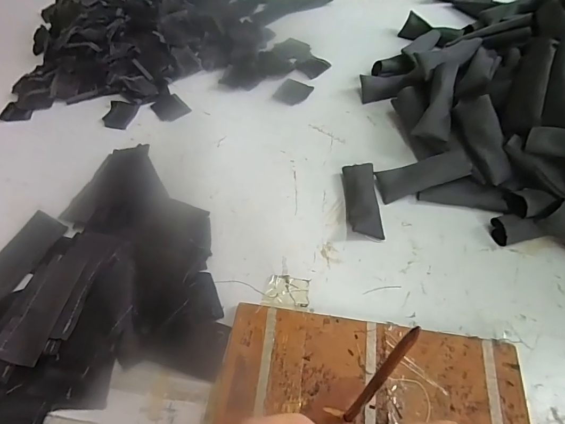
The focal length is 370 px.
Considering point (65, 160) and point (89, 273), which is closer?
point (89, 273)

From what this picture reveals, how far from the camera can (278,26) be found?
686 mm

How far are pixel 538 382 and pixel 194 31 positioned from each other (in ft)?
2.276

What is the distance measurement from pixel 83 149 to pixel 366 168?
1.334ft

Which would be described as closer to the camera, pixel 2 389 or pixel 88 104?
pixel 2 389

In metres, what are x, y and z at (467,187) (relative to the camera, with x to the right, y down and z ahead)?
(0.231, -0.030, 0.468)

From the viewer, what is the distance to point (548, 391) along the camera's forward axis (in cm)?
34.8

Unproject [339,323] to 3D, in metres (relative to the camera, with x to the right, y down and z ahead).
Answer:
(0.057, 0.113, 0.374)

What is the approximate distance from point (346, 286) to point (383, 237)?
77 millimetres

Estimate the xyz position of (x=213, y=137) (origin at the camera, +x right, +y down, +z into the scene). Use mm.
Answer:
(-104, -111, 543)

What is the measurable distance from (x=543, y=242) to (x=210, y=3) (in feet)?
2.292

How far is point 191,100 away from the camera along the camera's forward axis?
59.0cm

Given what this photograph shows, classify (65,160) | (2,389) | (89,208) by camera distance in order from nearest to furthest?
(2,389) → (89,208) → (65,160)

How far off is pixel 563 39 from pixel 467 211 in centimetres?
20.7

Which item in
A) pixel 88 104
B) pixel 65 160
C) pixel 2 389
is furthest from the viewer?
pixel 88 104

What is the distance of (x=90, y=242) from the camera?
411 millimetres

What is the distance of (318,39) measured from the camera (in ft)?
2.176

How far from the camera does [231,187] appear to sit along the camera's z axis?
1.589 feet

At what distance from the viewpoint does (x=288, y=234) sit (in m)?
0.445

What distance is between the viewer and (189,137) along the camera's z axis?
0.545 metres

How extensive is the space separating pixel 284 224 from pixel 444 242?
19.0 cm

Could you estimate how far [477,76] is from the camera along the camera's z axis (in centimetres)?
47.4
